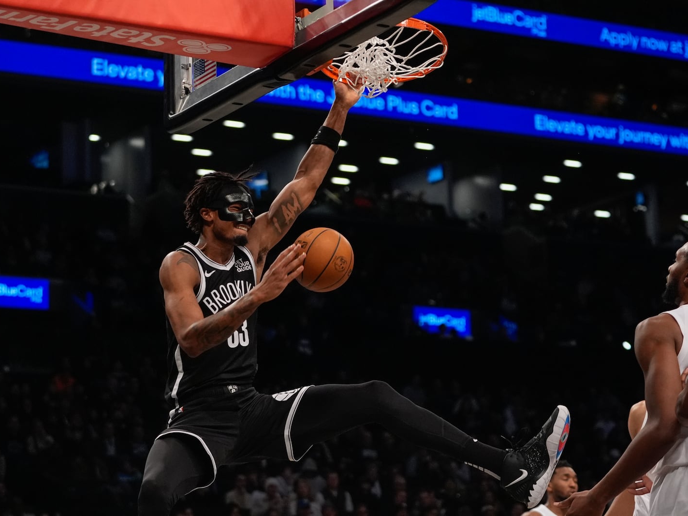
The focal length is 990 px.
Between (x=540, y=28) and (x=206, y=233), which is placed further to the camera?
(x=540, y=28)

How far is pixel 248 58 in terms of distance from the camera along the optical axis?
5.03 m

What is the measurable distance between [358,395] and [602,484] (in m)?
1.39

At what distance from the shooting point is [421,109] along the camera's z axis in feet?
63.9

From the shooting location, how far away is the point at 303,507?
12554 mm

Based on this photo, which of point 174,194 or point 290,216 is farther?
point 174,194

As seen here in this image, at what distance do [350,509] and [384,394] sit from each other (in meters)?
8.86

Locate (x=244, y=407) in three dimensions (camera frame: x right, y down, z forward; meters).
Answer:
(-0.49, 0.74, 4.89)

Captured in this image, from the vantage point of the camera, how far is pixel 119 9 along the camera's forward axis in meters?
4.67

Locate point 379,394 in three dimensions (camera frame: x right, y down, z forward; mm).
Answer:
(171, 662, 4782)

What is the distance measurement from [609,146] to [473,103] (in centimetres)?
336

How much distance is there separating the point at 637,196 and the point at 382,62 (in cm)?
2567

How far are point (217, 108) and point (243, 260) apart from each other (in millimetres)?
836

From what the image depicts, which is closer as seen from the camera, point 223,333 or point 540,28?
point 223,333

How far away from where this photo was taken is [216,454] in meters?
4.68

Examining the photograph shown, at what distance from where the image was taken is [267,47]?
492cm

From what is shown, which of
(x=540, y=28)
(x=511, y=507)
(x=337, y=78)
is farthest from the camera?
(x=540, y=28)

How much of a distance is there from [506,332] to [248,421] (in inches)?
647

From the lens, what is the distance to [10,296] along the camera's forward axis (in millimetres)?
17534

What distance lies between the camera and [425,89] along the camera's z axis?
20.1 m

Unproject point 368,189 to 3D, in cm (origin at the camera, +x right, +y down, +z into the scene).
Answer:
(61, -171, 2477)

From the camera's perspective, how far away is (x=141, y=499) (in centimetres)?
442

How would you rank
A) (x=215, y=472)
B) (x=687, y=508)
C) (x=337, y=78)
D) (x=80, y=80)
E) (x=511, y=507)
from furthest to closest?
1. (x=80, y=80)
2. (x=511, y=507)
3. (x=337, y=78)
4. (x=215, y=472)
5. (x=687, y=508)
